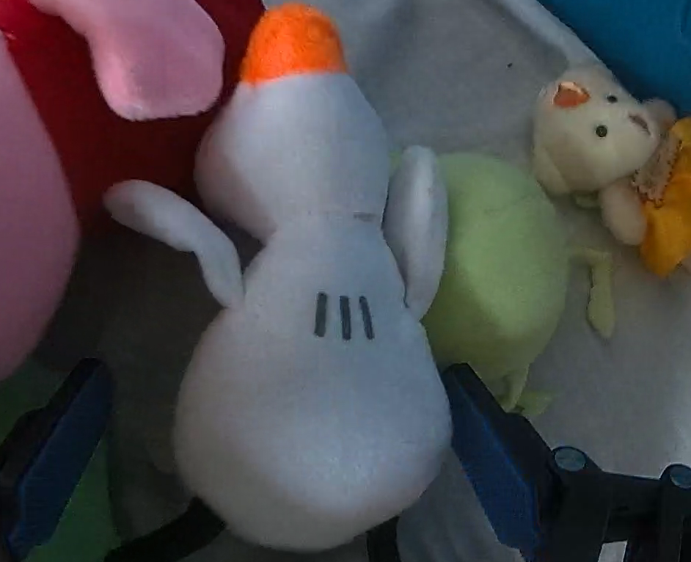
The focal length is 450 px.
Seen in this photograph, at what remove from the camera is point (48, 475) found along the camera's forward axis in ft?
0.219

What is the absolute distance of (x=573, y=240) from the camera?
0.160m

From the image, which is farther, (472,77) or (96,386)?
(472,77)

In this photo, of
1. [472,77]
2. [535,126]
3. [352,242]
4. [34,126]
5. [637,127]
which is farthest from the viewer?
[472,77]

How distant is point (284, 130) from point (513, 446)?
0.263 feet

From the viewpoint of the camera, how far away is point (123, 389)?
0.438 ft

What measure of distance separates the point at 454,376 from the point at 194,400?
60 millimetres

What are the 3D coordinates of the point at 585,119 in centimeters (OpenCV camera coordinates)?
(8.7, -5.4, 13.7)

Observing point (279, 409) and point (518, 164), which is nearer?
point (279, 409)

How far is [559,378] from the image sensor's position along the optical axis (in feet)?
0.473

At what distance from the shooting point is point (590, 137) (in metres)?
0.135

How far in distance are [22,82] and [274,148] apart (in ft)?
0.179

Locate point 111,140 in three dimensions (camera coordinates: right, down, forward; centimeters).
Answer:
(-4.9, -3.0, 8.3)

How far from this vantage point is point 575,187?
15.7 centimetres

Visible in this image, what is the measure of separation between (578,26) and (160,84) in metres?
0.206

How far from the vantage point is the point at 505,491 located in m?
0.078

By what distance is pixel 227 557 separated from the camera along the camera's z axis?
0.121 metres

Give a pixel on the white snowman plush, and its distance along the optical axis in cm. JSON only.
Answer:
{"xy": [309, 334], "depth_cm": 8.3}
